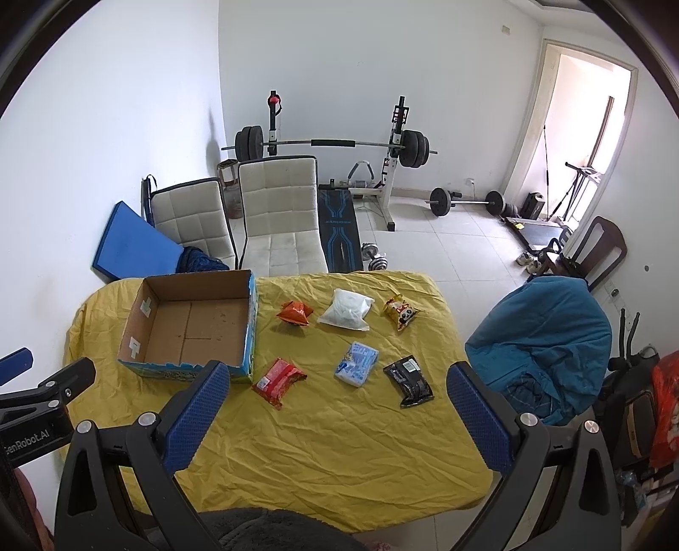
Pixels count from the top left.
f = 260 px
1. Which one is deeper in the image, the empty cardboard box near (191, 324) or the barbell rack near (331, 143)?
The barbell rack.
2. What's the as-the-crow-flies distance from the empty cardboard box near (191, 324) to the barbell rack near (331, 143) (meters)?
Around 1.641 metres.
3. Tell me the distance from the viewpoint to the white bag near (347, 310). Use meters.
Around 0.620 metres.
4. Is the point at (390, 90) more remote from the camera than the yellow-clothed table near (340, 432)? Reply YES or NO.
YES.
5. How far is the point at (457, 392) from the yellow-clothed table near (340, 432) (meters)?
Around 0.452 metres.
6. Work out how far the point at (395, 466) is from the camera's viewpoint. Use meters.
Around 0.428 metres.
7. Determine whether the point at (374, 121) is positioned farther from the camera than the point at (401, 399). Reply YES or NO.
YES.
